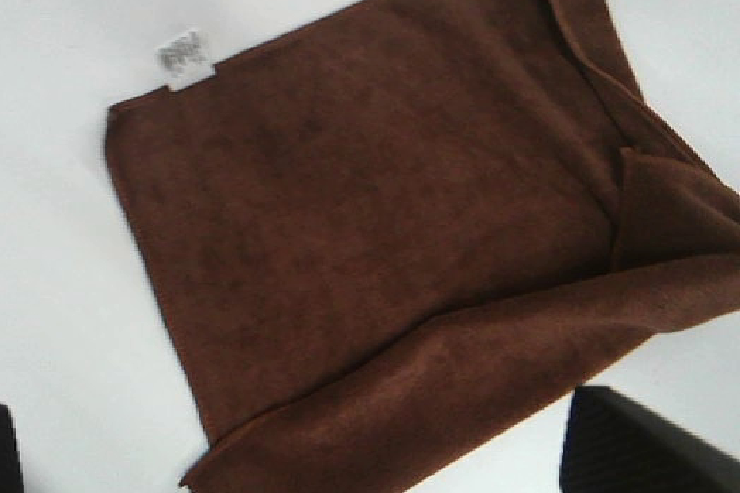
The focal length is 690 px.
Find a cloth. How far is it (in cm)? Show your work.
Location: (424, 208)
Endpoints: (176, 346), (637, 88)
Span in the image = √((637 − 176)² + (346 − 88)²) = 528 px
True span ≈ 28.0 cm
Distance = focal length × true span / span in the image = 690 × 28.0 / 528 = 36.6 cm
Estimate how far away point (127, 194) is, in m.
0.38
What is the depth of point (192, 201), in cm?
37.5
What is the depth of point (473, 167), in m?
0.37
